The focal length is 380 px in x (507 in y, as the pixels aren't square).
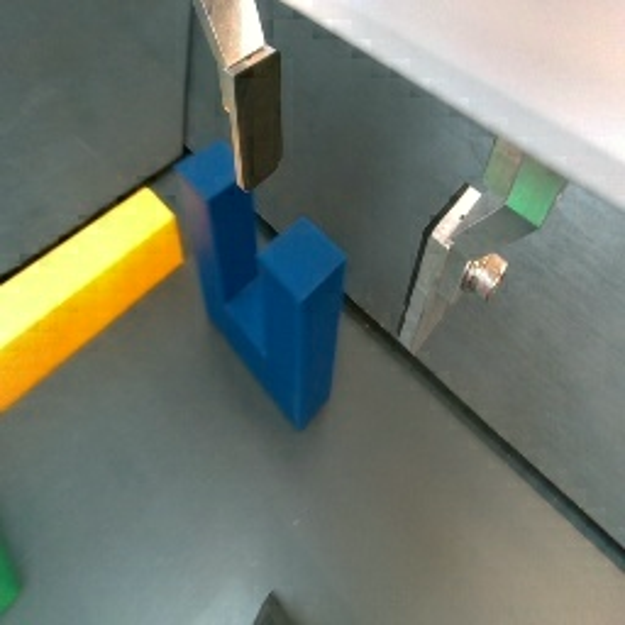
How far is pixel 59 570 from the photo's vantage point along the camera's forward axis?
20.4 cm

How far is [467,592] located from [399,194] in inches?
7.52

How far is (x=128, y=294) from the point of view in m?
0.284

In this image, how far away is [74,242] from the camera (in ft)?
0.878

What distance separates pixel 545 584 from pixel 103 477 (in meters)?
0.257

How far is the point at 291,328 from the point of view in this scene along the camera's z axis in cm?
18.5

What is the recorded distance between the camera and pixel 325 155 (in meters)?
0.299

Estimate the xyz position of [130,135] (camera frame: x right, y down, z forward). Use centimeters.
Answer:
(-15.8, -12.2, 34.4)

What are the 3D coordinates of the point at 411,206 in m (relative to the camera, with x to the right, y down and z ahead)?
(0.075, -0.057, 0.268)

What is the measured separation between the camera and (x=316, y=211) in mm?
305

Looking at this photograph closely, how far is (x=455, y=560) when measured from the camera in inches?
8.38

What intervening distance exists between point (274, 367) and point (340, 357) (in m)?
0.064

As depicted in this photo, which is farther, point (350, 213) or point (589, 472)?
point (350, 213)

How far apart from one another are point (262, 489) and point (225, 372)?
6.8cm

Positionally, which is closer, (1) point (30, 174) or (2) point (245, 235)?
(2) point (245, 235)

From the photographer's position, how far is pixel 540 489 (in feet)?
0.764

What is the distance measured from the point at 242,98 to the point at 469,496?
0.208 m

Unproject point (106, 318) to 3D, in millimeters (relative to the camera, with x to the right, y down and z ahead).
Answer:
(-145, 2, 277)

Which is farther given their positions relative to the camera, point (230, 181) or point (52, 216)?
point (52, 216)

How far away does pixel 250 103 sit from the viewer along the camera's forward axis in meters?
0.145

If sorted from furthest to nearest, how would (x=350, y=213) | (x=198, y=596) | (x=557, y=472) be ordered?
(x=350, y=213) > (x=557, y=472) > (x=198, y=596)

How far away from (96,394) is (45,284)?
64 millimetres

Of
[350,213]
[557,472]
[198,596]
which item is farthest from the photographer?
[350,213]
